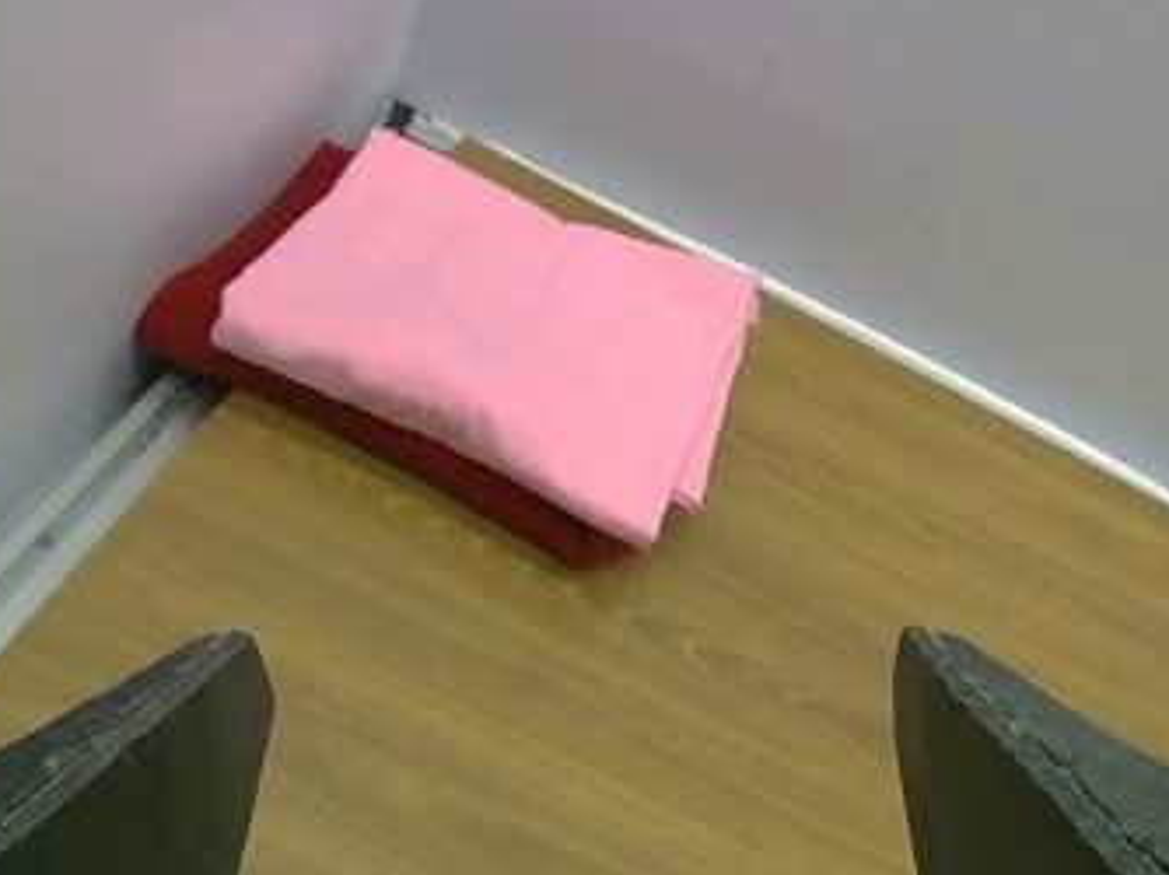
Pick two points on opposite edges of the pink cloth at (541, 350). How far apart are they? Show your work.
Physical size ≈ 23.6 cm
Opposite edges: (276, 246), (719, 420)
Apparent size = √((719 − 276)² + (420 − 246)²) = 476 px
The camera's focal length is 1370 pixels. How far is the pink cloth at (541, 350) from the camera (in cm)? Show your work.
Distance = focal length × physical size ÷ apparent size = 1370 × 23.6 ÷ 476 = 67.9 cm
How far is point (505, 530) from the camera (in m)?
0.65
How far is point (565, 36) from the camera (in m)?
0.86
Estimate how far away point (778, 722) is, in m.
0.64
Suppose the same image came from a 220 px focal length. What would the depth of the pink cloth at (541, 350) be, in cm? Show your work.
Distance = focal length × physical size ÷ apparent size = 220 × 23.6 ÷ 476 = 10.9 cm
